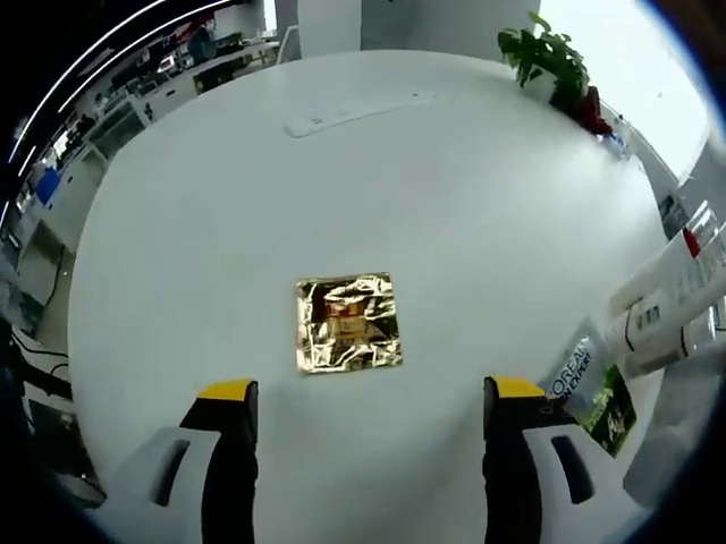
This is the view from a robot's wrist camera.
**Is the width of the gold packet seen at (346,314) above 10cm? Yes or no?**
no

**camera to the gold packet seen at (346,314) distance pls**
Estimated at 14.9cm.

